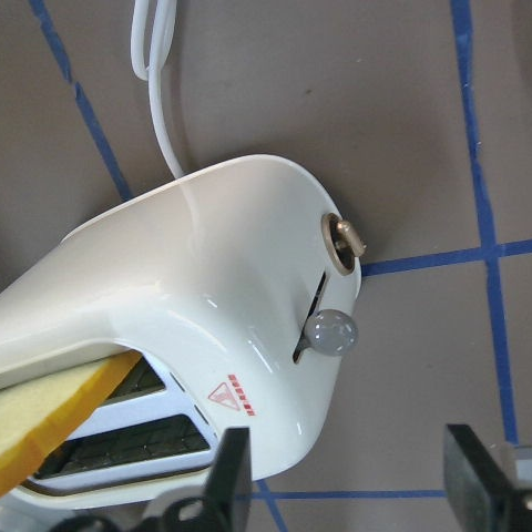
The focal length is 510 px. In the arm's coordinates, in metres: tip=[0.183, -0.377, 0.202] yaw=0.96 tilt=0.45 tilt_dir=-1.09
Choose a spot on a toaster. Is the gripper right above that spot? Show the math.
Toaster: pixel (203, 274)
Spot straight below the gripper: (392, 209)
Gap right in the image: about -0.075 m
Gap up in the image: about 0.018 m, ignoring height (the point only appears below the landing spot because of the viewpoint)
Image right, in the arm's axes = (cos(yaw), sin(yaw)) = (cos(0.96), sin(0.96)) = (0.574, 0.819)
Image up, in the arm's axes = (-sin(yaw), cos(yaw)) = (-0.819, 0.574)
Move = gap right * image right + gap up * image up = -0.075 * (0.574, 0.819) + 0.018 * (-0.819, 0.574) = (-0.058, -0.051) m
New position = tip + move = (0.183, -0.377) + (-0.058, -0.051) = (0.125, -0.428) m
Length of the move = sqrt((-0.058)^2 + (-0.051)^2) = 0.077 m
Lined up (within 0.02 m)? 0.077 >= 0.02, so no
